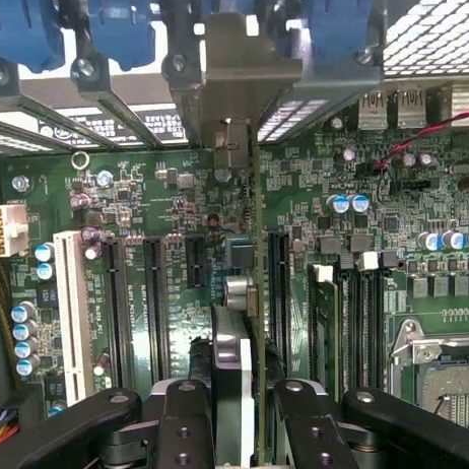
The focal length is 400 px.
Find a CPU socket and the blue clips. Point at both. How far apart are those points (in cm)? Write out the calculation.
CPU socket: pixel (467, 382), depth ≈ 20.5 cm
Blue clips: pixel (119, 27), depth ≈ 7.5 cm
Difference in the image plane ≈ 19.1 cm
Depth difference = 20.5 - 7.5 = 13.0 cm
Distance = √(difference in the image plane² + depth difference²) = √(19.1² + 13.0²) = 23.1 cm
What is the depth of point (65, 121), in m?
0.12
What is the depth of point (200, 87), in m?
0.09
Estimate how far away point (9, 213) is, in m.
0.18
